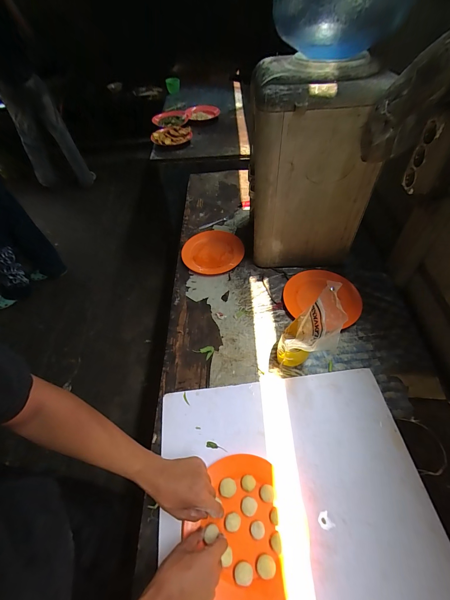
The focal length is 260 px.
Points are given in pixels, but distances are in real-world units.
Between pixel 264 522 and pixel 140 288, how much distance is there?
5.089 feet

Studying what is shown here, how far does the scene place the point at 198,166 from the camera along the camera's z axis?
1220 millimetres

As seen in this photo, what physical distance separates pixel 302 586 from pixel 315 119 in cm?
88.9

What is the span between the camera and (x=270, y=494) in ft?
1.645

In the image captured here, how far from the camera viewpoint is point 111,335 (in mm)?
1579

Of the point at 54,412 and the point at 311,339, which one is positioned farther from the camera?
the point at 311,339

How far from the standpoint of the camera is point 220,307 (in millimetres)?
795

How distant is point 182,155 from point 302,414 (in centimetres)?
117.5

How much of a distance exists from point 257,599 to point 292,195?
83.1 cm

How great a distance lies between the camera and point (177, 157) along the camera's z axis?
1.209 meters

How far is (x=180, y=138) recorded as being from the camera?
1208 millimetres

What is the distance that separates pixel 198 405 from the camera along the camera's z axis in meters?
0.621

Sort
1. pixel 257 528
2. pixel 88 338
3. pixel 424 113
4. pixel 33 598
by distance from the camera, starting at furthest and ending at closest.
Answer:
pixel 88 338, pixel 424 113, pixel 257 528, pixel 33 598

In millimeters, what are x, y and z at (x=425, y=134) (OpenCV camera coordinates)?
(424, -349, 547)

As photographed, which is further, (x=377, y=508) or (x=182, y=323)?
(x=182, y=323)

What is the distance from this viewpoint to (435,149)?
0.538 m

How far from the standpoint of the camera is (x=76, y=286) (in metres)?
1.795

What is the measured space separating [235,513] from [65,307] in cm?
162.1

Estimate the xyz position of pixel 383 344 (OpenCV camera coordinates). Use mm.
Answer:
(434, 123, 710)

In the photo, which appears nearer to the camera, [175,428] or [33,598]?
[33,598]

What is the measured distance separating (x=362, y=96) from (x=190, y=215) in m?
0.662

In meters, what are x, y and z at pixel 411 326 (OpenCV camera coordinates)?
(0.526, 0.075, 0.731)

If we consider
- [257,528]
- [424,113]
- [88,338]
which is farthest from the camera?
[88,338]
